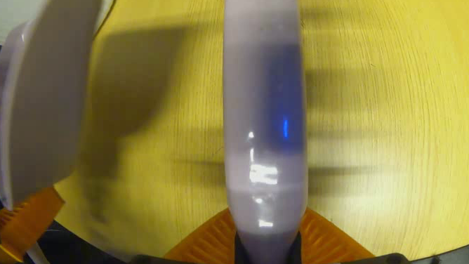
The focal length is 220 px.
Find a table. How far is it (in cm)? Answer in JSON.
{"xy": [408, 93], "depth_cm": 18.8}
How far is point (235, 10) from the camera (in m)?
0.10
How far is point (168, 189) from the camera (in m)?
0.23
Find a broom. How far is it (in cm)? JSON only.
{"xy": [264, 107], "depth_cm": 9.8}
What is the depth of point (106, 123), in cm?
26.5
